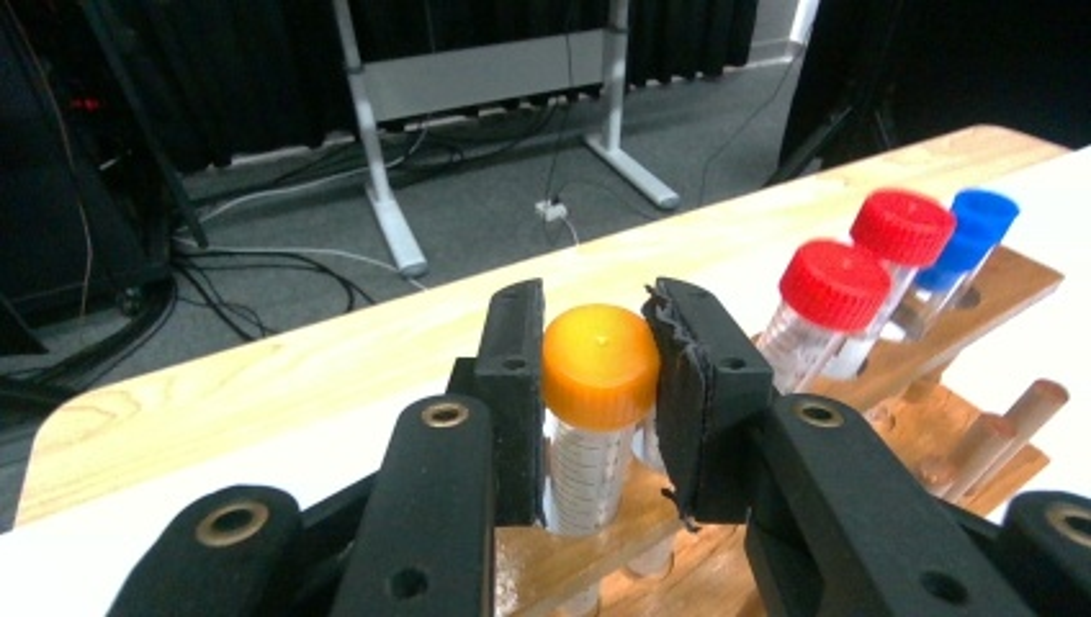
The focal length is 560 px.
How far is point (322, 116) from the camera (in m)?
1.867
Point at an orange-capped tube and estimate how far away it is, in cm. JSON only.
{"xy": [598, 368], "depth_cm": 9.2}
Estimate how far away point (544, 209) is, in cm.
153.8
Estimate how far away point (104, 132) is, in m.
1.165
